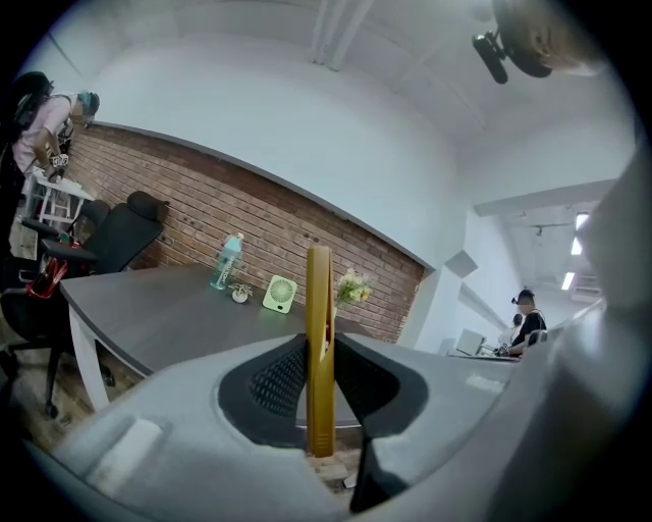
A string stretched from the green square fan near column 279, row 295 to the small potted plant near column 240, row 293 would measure 7.6 in.
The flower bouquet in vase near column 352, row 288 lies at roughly 27.2 in from the camera.
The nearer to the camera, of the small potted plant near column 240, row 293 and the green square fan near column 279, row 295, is the small potted plant.
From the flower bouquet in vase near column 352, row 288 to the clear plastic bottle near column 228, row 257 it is 22.8 in.
